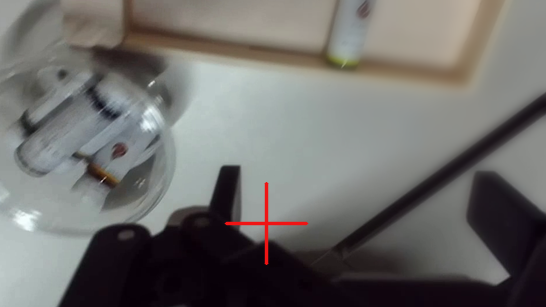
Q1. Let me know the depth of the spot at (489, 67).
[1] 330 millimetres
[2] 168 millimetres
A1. 1

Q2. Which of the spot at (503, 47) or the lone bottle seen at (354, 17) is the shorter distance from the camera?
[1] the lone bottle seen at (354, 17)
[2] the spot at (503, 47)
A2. 1

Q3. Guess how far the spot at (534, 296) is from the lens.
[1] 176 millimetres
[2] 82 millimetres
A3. 2

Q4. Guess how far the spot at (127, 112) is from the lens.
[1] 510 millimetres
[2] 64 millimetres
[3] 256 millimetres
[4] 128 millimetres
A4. 3

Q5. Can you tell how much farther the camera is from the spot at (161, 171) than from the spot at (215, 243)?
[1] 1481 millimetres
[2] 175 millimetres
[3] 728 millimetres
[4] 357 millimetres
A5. 2

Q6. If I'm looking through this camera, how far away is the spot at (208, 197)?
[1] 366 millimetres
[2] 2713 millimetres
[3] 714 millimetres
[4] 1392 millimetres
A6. 1

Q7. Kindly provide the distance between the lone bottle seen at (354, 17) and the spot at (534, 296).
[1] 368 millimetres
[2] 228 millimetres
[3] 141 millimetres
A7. 2

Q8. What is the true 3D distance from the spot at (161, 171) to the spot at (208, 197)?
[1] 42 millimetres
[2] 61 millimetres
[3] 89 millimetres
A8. 3

